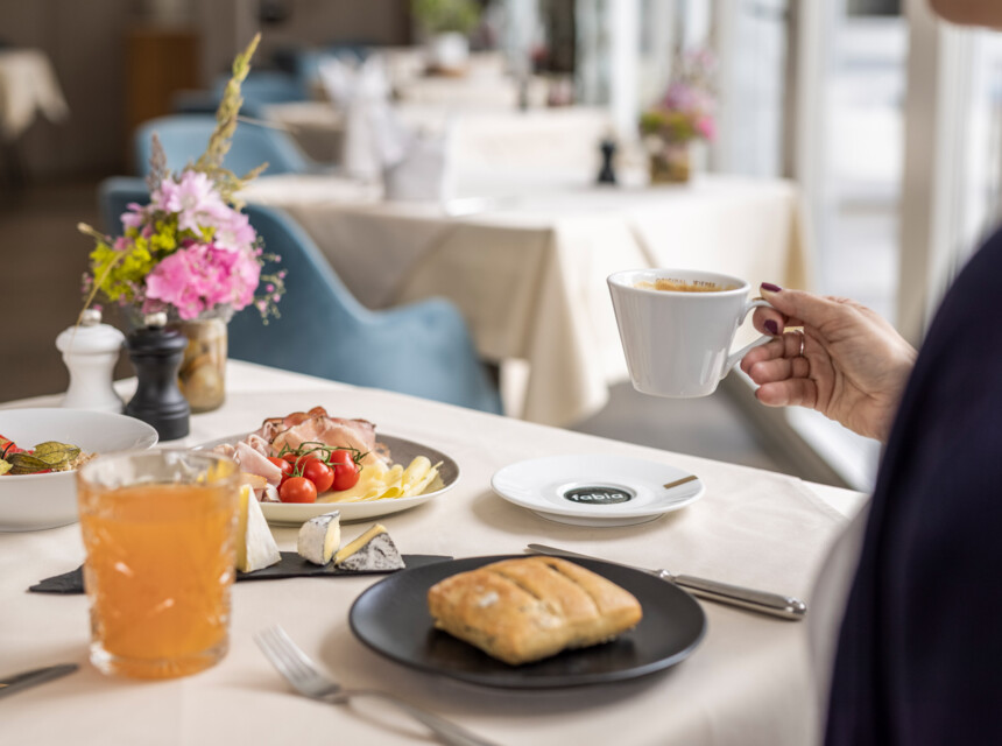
[INFO] straight-line distance the black round plate located at x=460, y=660 to the white saucer located at x=595, y=490: 34.1 cm
[INFO] the drinking glass - width: 8.2 cm
[INFO] the white saucer / the baked pastry larger: The white saucer
[INFO] the black round plate len: 19.9 cm
[INFO] the baked pastry z-depth: 99.1 cm
[INFO] the drinking glass estimated length: 12.6 cm
[INFO] true width of the flower bouquet located at x=190, y=253: 18.0 cm
